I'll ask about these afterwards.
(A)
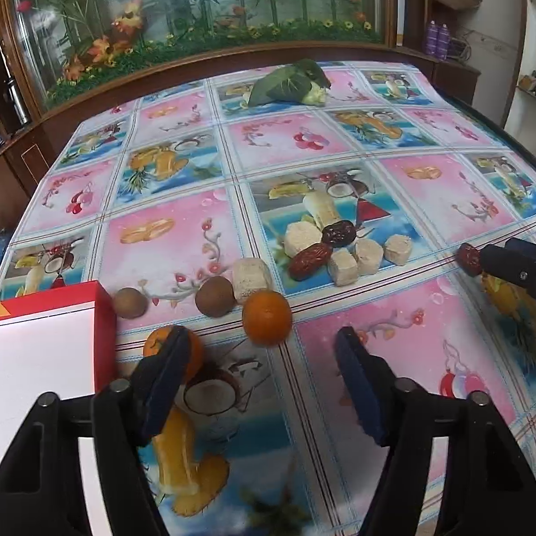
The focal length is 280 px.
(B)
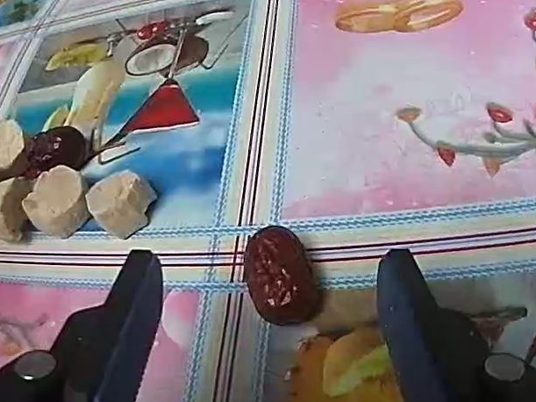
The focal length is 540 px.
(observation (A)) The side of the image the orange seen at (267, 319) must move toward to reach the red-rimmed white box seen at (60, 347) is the left.
